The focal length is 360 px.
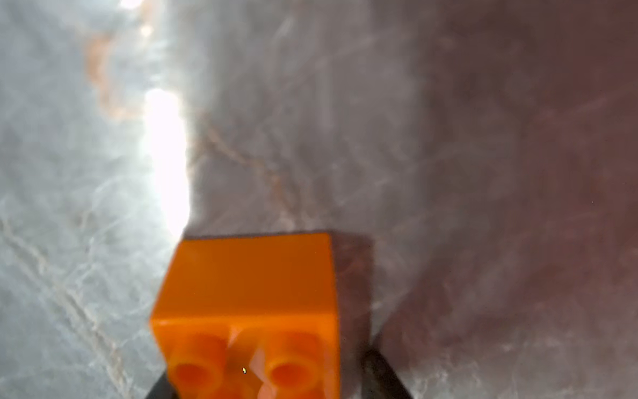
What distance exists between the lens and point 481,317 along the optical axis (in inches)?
3.60

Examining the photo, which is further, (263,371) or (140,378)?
(140,378)

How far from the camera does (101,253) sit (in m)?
0.076

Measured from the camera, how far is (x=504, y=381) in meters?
0.106

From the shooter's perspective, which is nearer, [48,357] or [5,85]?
[5,85]

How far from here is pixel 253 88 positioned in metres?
0.058

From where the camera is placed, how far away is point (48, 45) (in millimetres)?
52

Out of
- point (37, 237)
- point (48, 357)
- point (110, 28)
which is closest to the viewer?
point (110, 28)

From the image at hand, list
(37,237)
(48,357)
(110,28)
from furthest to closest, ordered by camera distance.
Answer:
1. (48,357)
2. (37,237)
3. (110,28)

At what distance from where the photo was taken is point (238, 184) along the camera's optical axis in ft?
0.223

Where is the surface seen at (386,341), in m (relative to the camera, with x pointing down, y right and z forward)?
(0.032, 0.016, 0.096)

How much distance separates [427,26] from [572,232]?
0.050 metres

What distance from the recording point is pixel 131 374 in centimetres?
10.2

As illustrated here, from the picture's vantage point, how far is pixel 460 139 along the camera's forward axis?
6.5 centimetres

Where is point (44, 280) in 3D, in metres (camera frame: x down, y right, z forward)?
(0.018, -0.065, 0.080)

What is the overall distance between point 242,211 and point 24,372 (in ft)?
0.290

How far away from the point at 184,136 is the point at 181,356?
35 millimetres

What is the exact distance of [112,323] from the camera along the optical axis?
3.51 inches

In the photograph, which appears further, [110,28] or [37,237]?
[37,237]

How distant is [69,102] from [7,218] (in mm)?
32

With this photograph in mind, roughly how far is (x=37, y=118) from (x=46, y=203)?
0.018 m

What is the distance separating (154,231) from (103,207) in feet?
0.037

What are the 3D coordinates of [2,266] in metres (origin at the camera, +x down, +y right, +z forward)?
(0.015, -0.074, 0.077)
